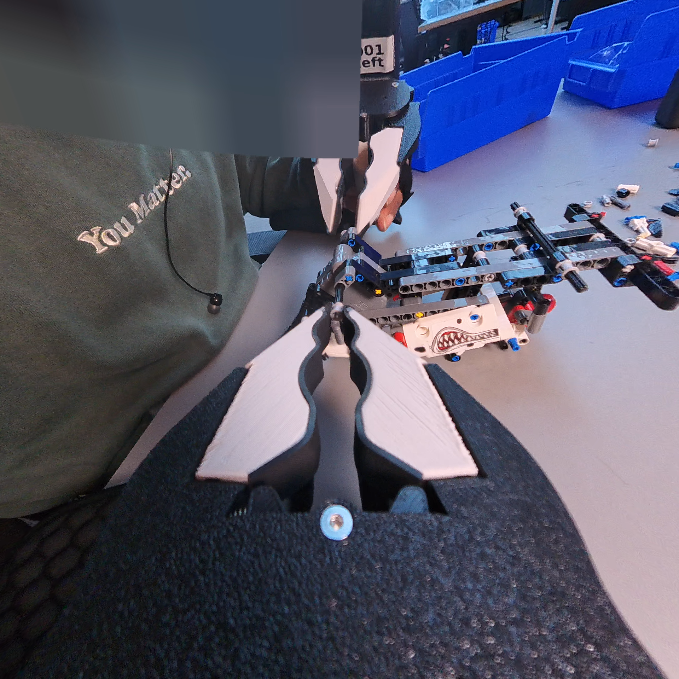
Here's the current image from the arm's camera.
### Taking 200 mm as the threshold, is the spot at pixel (610, 90) beyond it from the camera? Yes or no?
yes

### Find the distance between the spot at pixel (446, 128) and the camera.
Judging by eye, the spot at pixel (446, 128) is 423 mm from the camera.

### how far apart the spot at pixel (446, 128) and the spot at pixel (419, 5)
Measured in 3D, the distance from the spot at pixel (446, 128) to the spot at pixel (419, 5) is 2808 mm.

